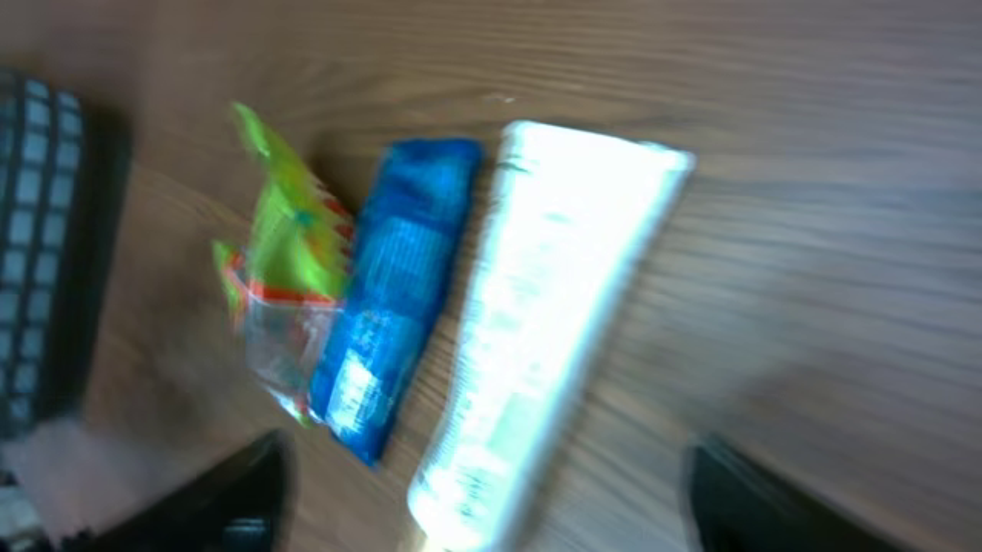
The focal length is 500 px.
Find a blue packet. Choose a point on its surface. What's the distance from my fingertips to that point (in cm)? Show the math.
Where the fingertips would meet: pixel (485, 456), depth ≈ 9.5 cm
Blue packet: pixel (418, 206), depth ≈ 24.9 cm
Ahead = object depth − fingertip depth = 24.9 − 9.5 = 15.4 cm
Right of the fingertips ≈ -3.4 cm
Down from the fingertips ≈ -6.9 cm
Straight-line distance = √(ahead² + right² + down²) = √(15.4² + (-3.4)² + (-6.9)²) = 17.2 cm
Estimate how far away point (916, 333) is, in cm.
16.7
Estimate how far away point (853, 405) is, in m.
0.174
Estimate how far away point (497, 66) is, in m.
0.265
